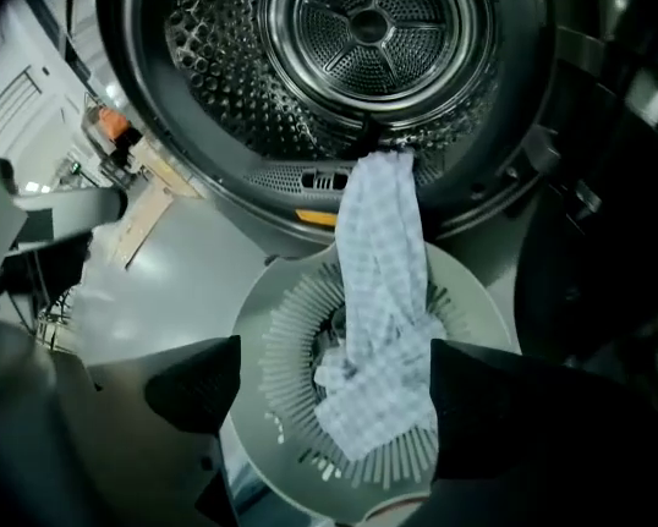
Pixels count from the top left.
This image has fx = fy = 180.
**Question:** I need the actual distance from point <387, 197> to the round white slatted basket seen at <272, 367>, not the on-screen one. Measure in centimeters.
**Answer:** approx. 31.3 centimeters

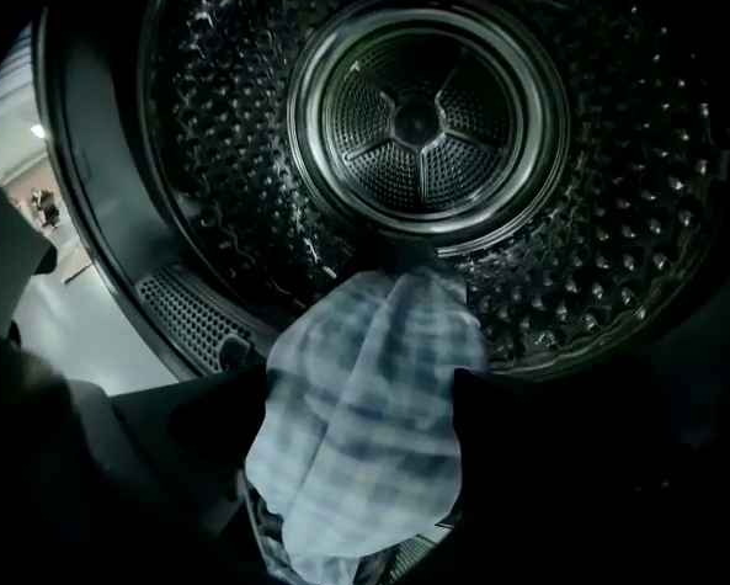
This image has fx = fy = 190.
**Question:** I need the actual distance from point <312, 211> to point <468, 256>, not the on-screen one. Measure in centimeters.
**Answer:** approx. 39.0 centimeters

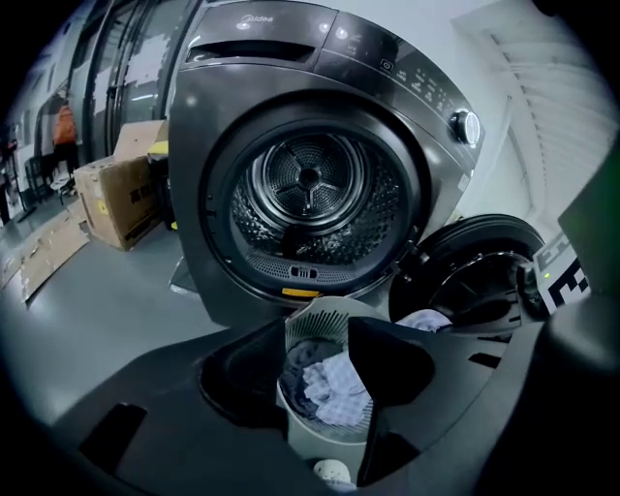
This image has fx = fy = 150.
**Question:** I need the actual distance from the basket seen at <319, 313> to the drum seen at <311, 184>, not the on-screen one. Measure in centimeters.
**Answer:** approx. 55.2 centimeters

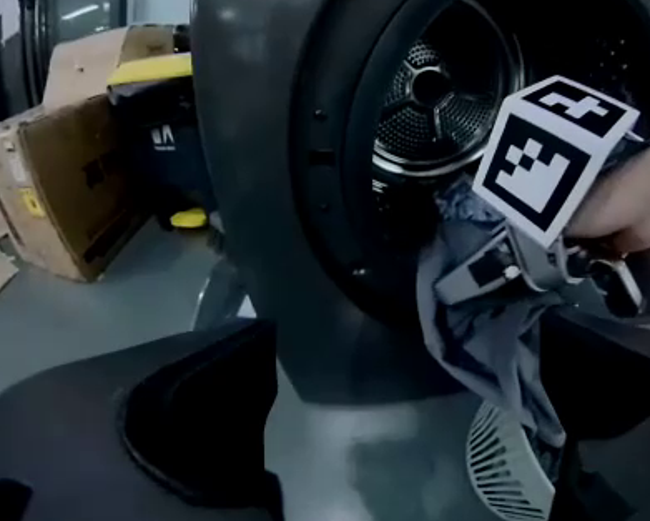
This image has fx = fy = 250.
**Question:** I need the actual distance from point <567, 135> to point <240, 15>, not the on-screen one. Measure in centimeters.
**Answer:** approx. 18.7 centimeters

